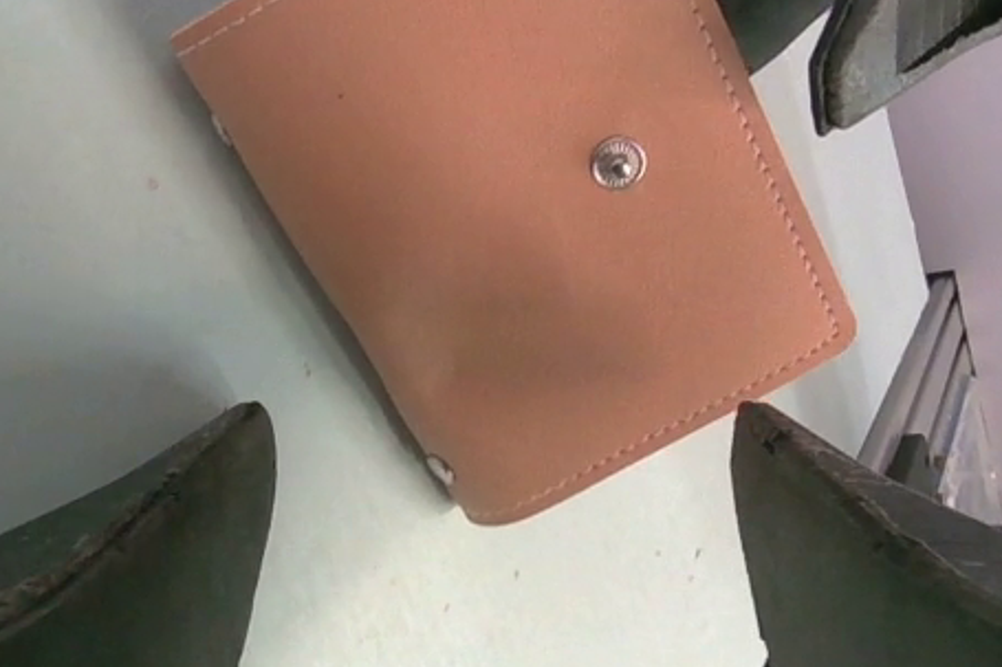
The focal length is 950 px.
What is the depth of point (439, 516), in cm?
18.8
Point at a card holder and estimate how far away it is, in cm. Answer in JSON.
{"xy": [476, 91], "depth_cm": 14.6}
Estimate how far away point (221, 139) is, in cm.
15.4
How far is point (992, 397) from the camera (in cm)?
67.4
